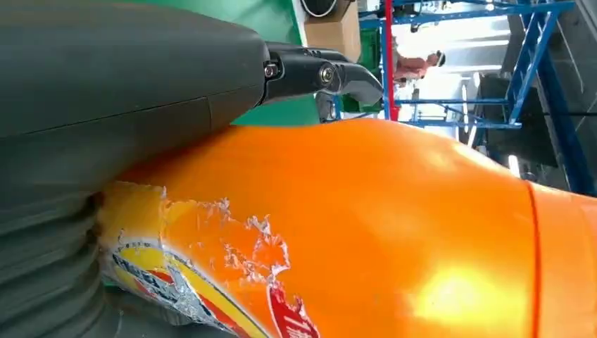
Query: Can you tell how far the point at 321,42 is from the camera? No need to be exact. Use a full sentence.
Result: Along the camera's viewing axis, the point at 321,42 is 38 inches out.
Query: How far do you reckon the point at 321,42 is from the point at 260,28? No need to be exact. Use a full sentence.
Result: The actual distance between the point at 321,42 and the point at 260,28 is close to 13 inches.
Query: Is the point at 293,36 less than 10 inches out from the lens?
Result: Nope.
